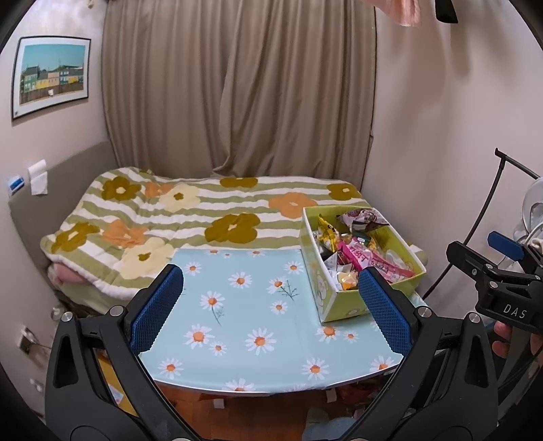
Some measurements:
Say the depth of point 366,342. About 36.8 cm from the camera.
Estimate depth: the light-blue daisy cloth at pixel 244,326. Approximately 41.9 cm.
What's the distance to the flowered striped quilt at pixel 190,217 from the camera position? Approximately 112.7 cm.
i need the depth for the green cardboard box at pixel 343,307 I'd say 38.2 cm.
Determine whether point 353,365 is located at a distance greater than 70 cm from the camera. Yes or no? no
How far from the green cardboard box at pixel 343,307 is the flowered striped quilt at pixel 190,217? Around 97.5 cm, point to point.
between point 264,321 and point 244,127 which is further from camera Point 244,127 sits farther back.
